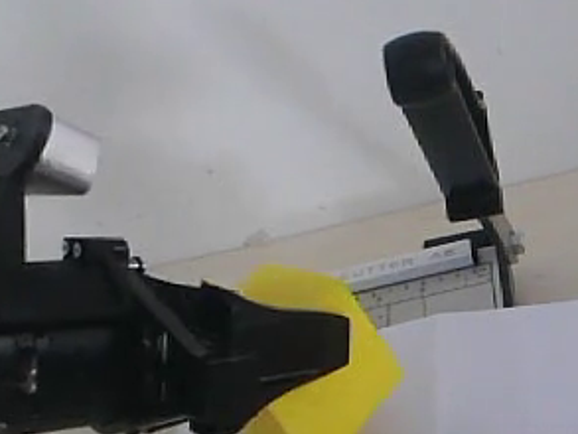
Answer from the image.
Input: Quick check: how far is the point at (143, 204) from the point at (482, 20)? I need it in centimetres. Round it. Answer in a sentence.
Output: Between the point at (143, 204) and the point at (482, 20), the distance is 28 centimetres.
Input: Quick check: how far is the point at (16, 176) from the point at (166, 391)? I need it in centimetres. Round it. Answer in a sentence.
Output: Between the point at (16, 176) and the point at (166, 391), the distance is 9 centimetres.
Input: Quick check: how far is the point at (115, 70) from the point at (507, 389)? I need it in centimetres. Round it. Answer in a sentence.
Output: Between the point at (115, 70) and the point at (507, 389), the distance is 37 centimetres.
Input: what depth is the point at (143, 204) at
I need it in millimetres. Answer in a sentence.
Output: Measured from the camera, the point at (143, 204) is 733 millimetres away.
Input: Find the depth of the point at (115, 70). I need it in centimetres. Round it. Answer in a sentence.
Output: The point at (115, 70) is at a depth of 68 centimetres.
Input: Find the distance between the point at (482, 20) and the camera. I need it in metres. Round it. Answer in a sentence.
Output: The point at (482, 20) is at a depth of 0.62 metres.
